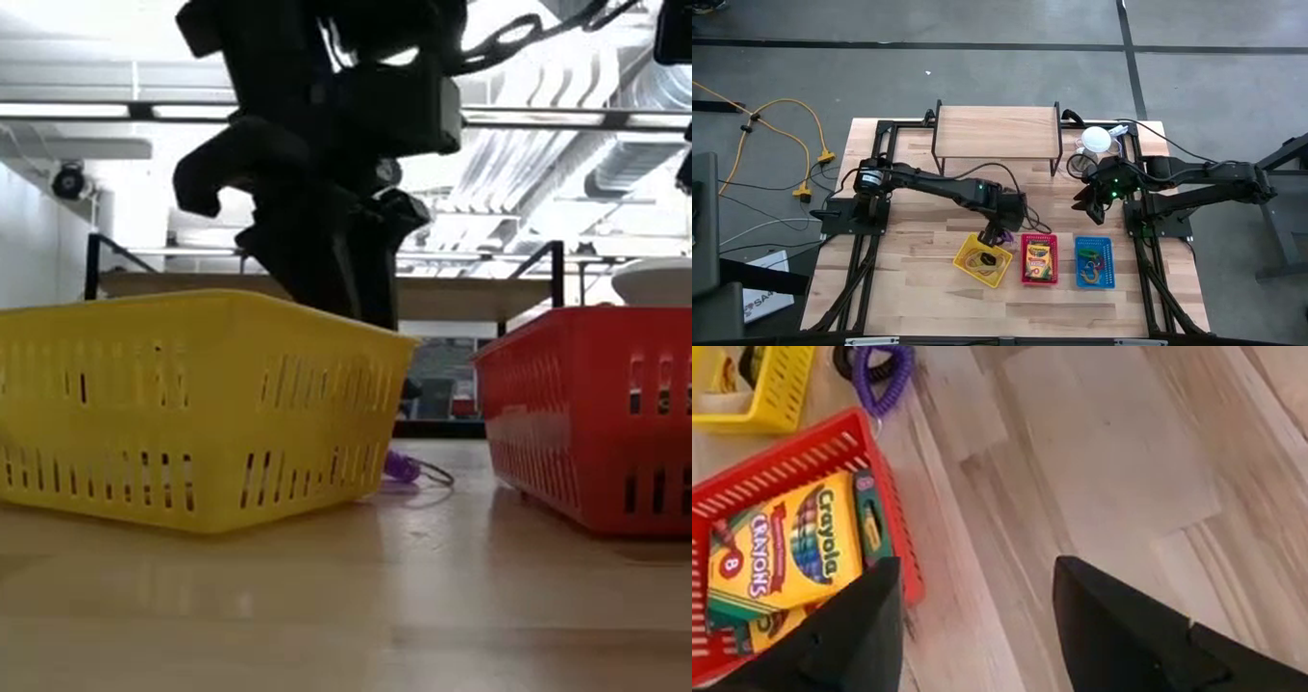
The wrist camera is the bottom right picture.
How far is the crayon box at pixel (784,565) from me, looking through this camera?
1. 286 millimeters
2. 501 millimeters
1
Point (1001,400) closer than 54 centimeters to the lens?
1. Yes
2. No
1
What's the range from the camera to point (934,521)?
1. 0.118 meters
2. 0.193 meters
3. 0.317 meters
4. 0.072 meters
3
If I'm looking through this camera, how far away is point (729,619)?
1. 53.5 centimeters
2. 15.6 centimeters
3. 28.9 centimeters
3
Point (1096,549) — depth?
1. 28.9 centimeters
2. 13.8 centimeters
1
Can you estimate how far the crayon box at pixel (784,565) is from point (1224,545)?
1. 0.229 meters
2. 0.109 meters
1
